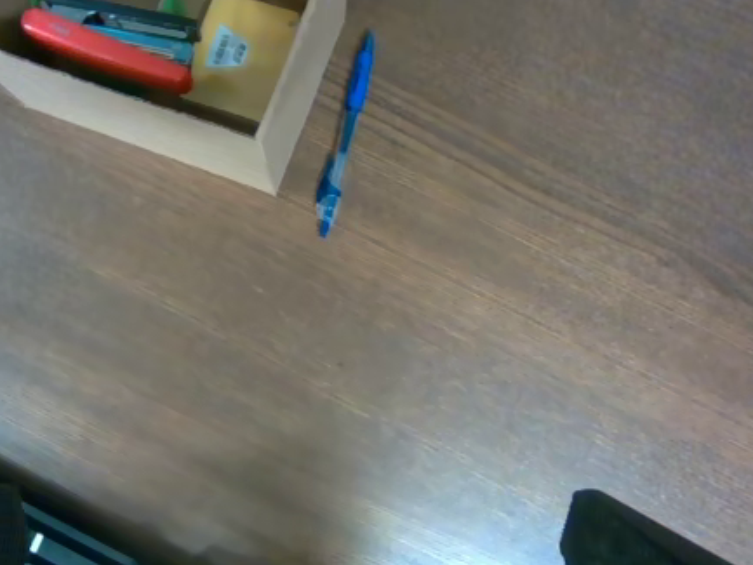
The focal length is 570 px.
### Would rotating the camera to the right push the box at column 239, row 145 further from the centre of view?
yes

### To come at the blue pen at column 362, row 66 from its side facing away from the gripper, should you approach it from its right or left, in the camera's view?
right

